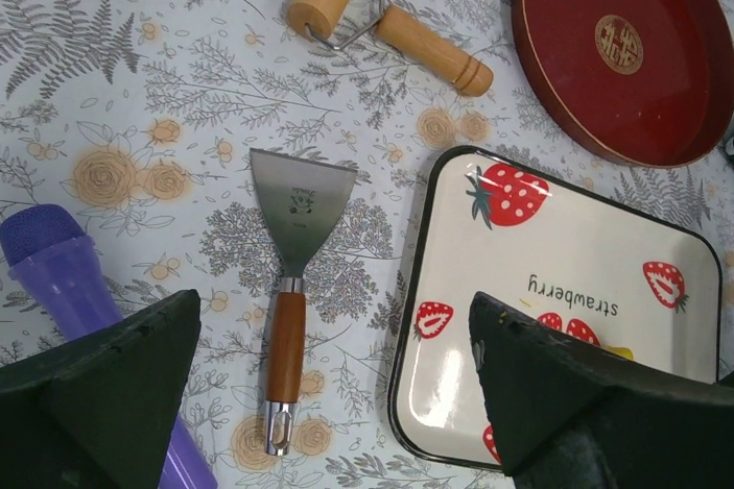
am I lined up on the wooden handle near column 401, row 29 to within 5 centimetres No
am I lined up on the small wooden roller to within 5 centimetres No
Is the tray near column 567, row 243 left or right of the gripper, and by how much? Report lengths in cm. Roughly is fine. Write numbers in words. Twenty-two centimetres right
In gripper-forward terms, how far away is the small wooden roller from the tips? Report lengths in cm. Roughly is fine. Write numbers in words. Thirty centimetres
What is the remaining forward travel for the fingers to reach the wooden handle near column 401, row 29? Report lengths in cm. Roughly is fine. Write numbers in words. Thirty-one centimetres
